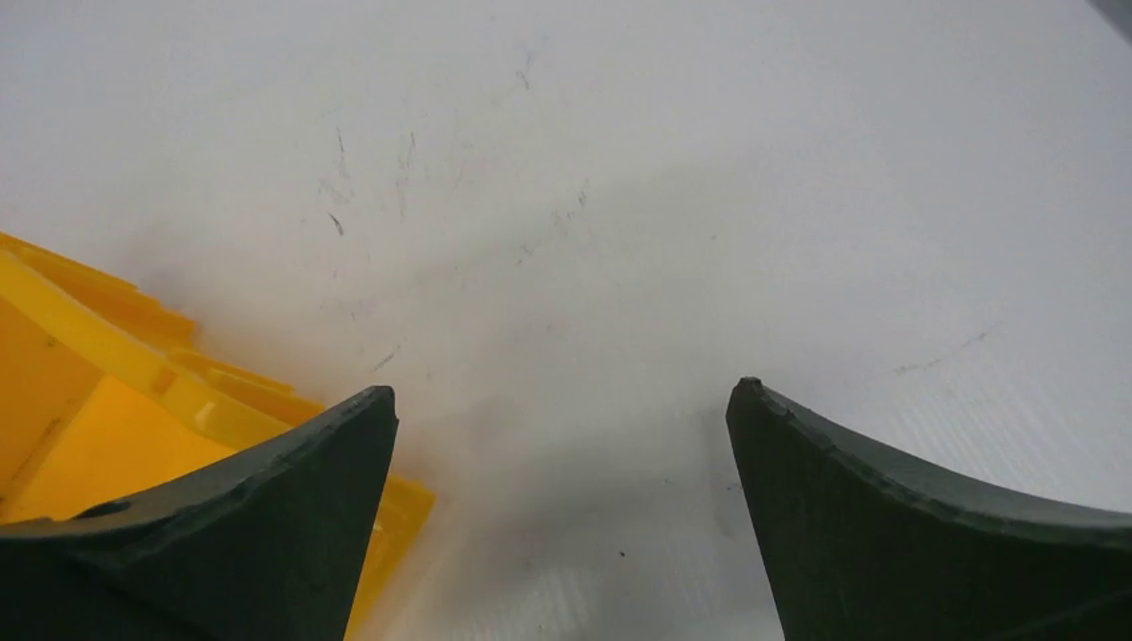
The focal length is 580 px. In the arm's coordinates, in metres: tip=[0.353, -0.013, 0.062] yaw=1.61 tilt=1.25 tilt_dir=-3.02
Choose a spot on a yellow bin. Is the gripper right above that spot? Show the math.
Yellow bin: at (127, 410)
Going straight down, the gripper lands at: (600, 428)
Offset right in the image ≈ -0.196 m
Offset up in the image ≈ 0.015 m
Image right, in the arm's axes = (cos(yaw), sin(yaw)) = (cos(1.61), sin(1.61)) = (-0.039, 0.999)
Image up, in the arm's axes = (-sin(yaw), cos(yaw)) = (-0.999, -0.039)
Move = offset right · image right + offset up · image up = -0.196 · (-0.039, 0.999) + 0.015 · (-0.999, -0.039) = (-0.007, -0.196) m
New position = tip + move = (0.353, -0.013) + (-0.007, -0.196) = (0.346, -0.209) m
Length of the move = √((-0.007)² + (-0.196)²) = 0.196 m
Lined up (within 0.02 m)? 0.196 ≥ 0.02, so no
